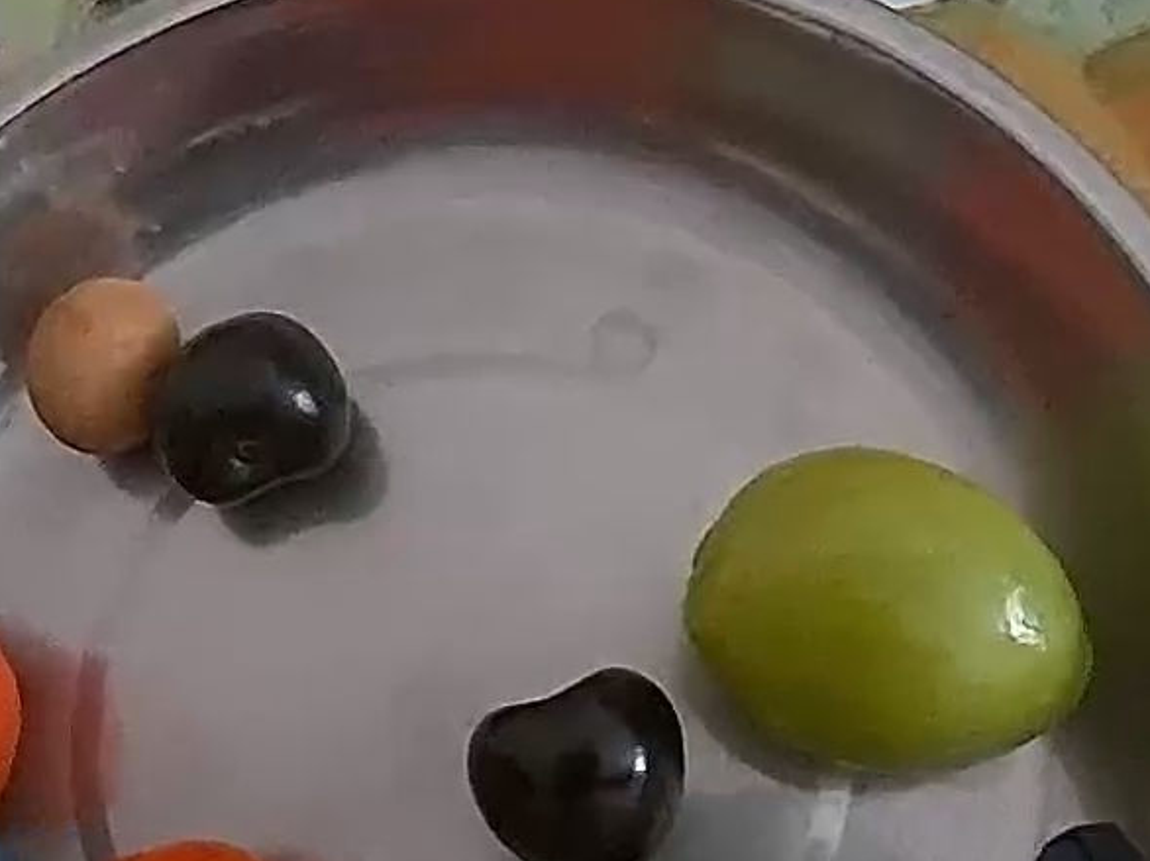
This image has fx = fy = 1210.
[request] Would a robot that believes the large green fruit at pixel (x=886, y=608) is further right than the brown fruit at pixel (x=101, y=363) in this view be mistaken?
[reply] No
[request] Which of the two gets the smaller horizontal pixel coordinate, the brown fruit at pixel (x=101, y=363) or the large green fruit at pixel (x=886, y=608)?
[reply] The brown fruit
